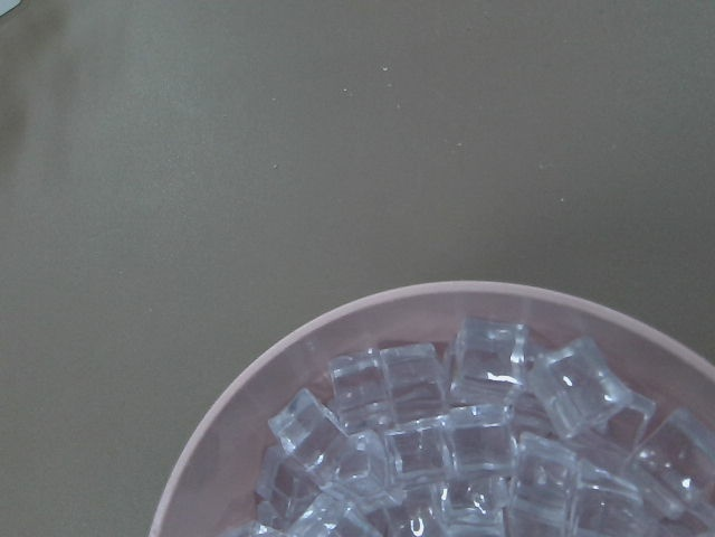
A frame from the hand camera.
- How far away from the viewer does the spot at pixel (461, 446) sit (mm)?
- Depth: 183 mm.
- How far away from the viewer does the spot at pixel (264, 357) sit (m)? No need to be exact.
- That's 0.16 m.
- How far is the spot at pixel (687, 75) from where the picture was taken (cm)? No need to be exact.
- Approximately 25 cm.
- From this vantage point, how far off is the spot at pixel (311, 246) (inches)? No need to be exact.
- Maybe 11 in.
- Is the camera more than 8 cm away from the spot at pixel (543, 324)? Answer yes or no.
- Yes.
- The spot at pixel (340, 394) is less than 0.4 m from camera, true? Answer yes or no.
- Yes.
